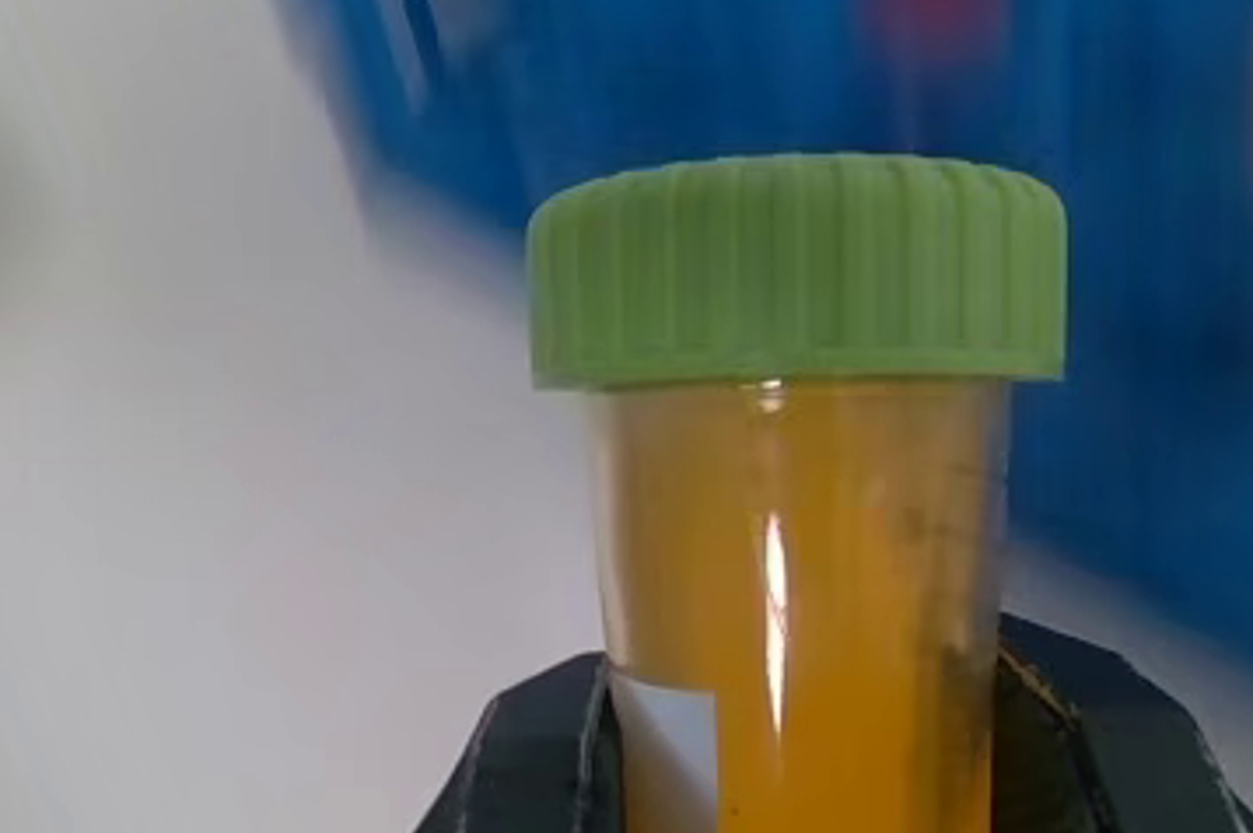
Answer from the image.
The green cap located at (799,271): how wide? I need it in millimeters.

12

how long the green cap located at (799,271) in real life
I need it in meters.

0.031

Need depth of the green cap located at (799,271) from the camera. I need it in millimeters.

74

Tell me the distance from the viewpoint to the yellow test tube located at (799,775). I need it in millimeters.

78

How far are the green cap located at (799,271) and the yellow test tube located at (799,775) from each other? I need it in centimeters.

2.8

